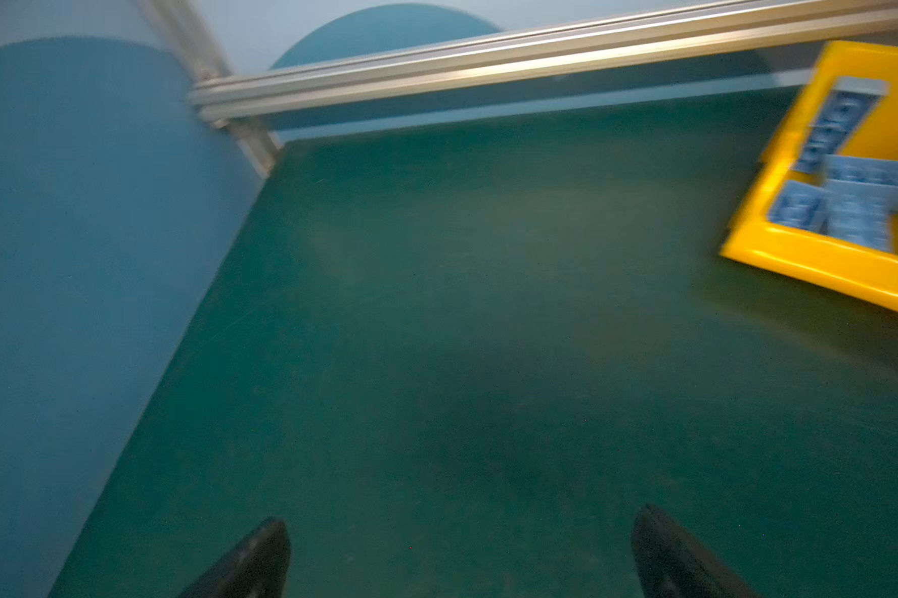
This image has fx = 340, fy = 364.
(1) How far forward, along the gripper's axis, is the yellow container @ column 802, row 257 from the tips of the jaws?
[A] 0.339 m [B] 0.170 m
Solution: B
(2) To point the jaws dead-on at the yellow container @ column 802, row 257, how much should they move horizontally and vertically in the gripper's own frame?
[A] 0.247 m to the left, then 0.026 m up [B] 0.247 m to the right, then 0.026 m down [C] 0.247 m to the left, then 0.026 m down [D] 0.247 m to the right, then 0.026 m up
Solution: D
